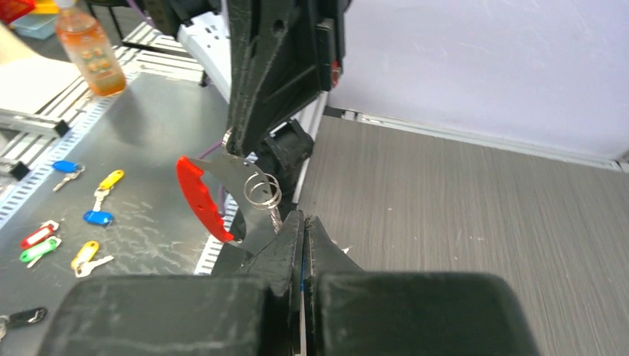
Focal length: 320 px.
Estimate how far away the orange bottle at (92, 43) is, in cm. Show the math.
Real size ≈ 8.2 cm
Opposite edges: (68, 56), (106, 36)
Size in the image = √((106 − 68)² + (56 − 36)²) = 43 px
Distance from the camera = focal length × real size ÷ size in the image = 320 × 8.2 ÷ 43 = 61.0 cm
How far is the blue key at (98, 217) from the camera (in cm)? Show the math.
Real size ≈ 4.8 cm
Opposite edges: (84, 215), (112, 220)
Size in the image = √((112 − 84)² + (220 − 215)²) = 28 px
Distance from the camera = focal length × real size ÷ size in the image = 320 × 4.8 ÷ 28 = 54.9 cm
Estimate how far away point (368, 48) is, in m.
0.686
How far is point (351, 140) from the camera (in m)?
0.693
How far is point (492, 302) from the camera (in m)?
0.033
